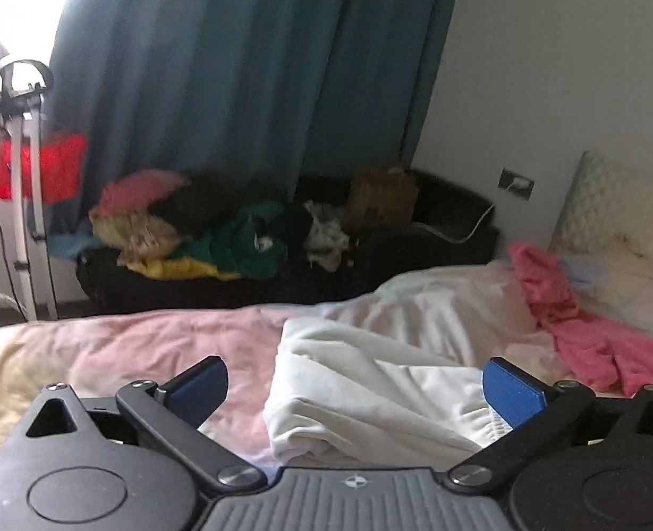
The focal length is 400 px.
> In the actual world, the folded garment at pixel (374, 389) is how far from the crumpled towel at pixel (587, 336)?
(a) 136 centimetres (b) 277 centimetres (c) 33 centimetres (d) 66 centimetres
d
> What's the camera's distance to the spot at (586, 77)?
(a) 175 centimetres (b) 122 centimetres
b
> Has the folded garment at pixel (374, 389) got more than 30 centimetres of space between it and the camera?
(a) Yes (b) No
a
> Distance of the bed at pixel (86, 351) from the lens?
(a) 25 centimetres (b) 12 centimetres (c) 6 centimetres (d) 53 centimetres
d
> The spot at (87, 255) is how far from the camera?
(a) 17 centimetres (b) 61 centimetres (c) 117 centimetres (d) 32 centimetres
c
> Roughly how far is the spot at (154, 86) from the spot at (238, 333) in the actual scene?
(a) 56 centimetres (b) 123 centimetres
b
> At what distance from the camera does the crumpled towel at pixel (587, 336) appear?
(a) 59 centimetres (b) 120 centimetres (c) 84 centimetres (d) 41 centimetres
c
> Let me know the depth of the spot at (26, 128).
(a) 208 centimetres (b) 83 centimetres (c) 52 centimetres (d) 131 centimetres
b
